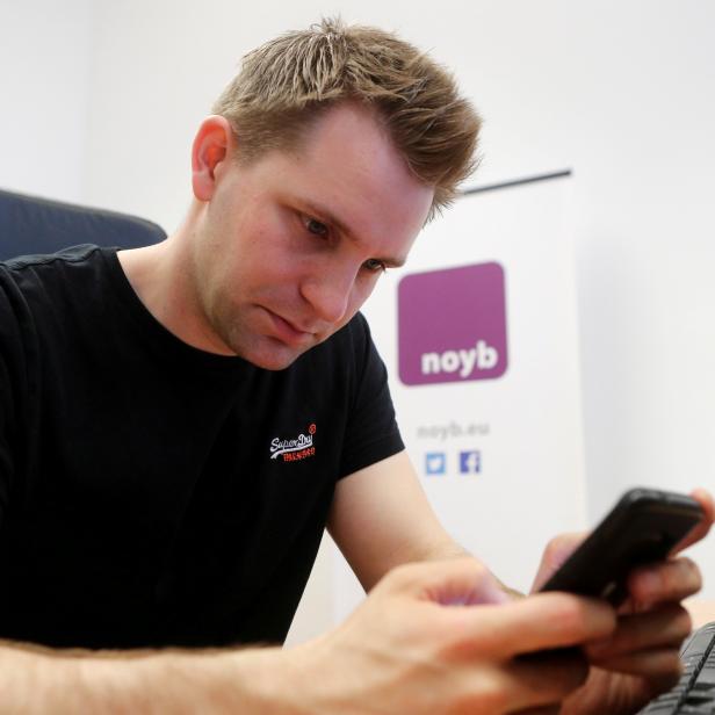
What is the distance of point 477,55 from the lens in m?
2.57

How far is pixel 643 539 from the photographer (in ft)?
1.51

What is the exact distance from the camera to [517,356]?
2.16 m

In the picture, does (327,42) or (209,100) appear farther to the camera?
(209,100)

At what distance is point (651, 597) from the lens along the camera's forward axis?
495mm

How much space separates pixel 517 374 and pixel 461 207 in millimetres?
493

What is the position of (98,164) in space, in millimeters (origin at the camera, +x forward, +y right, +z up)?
(3338, -1004, 748)

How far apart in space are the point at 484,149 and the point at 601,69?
14.7 inches

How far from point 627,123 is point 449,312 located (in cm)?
68

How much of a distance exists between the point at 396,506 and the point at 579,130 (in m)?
1.57

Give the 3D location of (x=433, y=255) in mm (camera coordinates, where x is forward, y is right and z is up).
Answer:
(2361, 208, 278)

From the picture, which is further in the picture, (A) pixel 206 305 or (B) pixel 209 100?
(B) pixel 209 100

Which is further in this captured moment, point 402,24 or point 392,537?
point 402,24

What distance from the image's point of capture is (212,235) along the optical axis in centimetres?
101

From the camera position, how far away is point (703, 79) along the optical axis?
2195mm

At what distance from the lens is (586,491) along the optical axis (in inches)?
84.4

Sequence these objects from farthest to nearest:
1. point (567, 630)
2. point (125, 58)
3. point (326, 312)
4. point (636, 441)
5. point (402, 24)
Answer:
point (125, 58) → point (402, 24) → point (636, 441) → point (326, 312) → point (567, 630)

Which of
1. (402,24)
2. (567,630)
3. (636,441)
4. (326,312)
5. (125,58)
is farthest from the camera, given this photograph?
(125,58)

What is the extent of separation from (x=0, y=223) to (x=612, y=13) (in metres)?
1.85

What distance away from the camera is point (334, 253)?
0.94 meters

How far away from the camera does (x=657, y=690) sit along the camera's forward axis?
58 cm

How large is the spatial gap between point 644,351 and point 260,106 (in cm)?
144

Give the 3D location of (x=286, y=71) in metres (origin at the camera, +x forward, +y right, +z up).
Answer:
(1.00, -0.08, 0.33)
